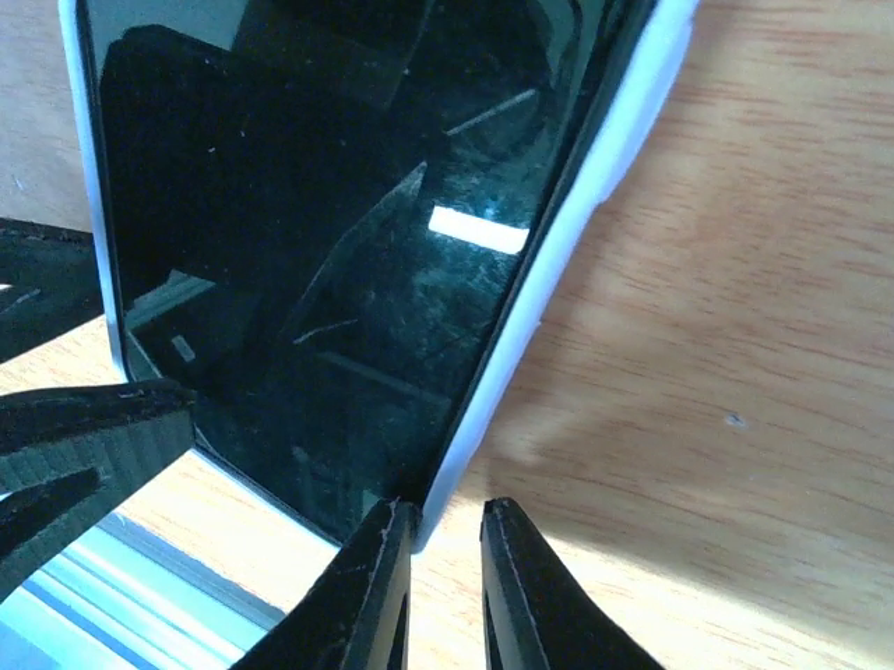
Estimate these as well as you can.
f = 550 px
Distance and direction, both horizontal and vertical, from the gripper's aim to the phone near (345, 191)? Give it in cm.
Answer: left: 1.4, up: 5.7
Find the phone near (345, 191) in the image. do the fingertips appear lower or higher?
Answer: lower
